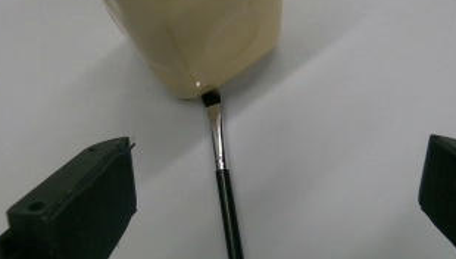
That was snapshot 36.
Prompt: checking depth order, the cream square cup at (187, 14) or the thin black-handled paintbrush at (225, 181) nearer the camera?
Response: The cream square cup.

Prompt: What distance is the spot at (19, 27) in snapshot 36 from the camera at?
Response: Somewhere near 244 millimetres.

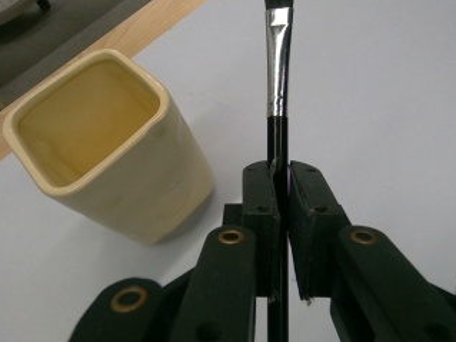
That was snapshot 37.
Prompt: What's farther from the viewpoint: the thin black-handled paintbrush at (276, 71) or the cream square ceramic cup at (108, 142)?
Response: The cream square ceramic cup is further.

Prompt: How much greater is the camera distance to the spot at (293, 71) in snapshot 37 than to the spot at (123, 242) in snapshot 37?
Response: Depth difference is 46 millimetres.

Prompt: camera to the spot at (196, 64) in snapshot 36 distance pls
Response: 166 millimetres from the camera.

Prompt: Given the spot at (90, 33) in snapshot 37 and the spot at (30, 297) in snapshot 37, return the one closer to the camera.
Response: The spot at (30, 297) in snapshot 37 is closer.

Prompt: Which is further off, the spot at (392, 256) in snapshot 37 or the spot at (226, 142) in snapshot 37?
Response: That's the spot at (226, 142) in snapshot 37.

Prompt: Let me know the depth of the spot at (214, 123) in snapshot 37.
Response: It's about 296 millimetres away.

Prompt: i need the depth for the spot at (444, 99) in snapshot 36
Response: It's about 176 millimetres away.

